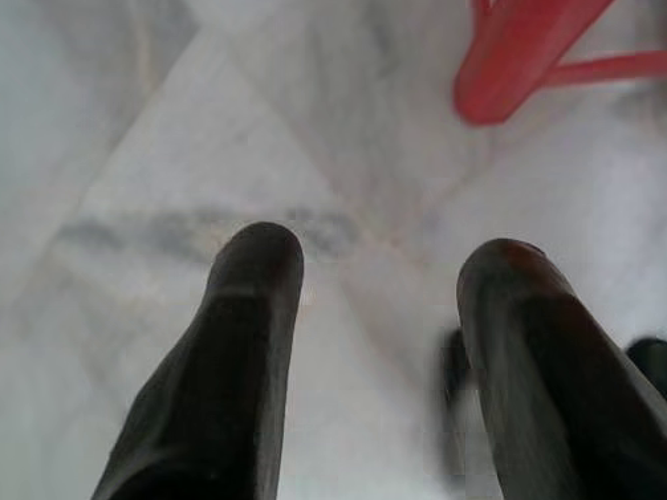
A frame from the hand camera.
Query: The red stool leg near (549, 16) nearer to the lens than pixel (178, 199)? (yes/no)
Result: yes
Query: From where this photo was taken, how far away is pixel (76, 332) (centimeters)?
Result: Depth: 68.9 cm.
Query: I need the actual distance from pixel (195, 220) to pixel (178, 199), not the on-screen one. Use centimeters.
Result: Around 3.5 cm, point to point.
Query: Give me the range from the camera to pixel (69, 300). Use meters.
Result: I'd say 0.689 m.
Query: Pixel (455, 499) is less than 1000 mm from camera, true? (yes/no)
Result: yes
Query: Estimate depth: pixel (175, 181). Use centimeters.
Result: The depth is 67.0 cm.
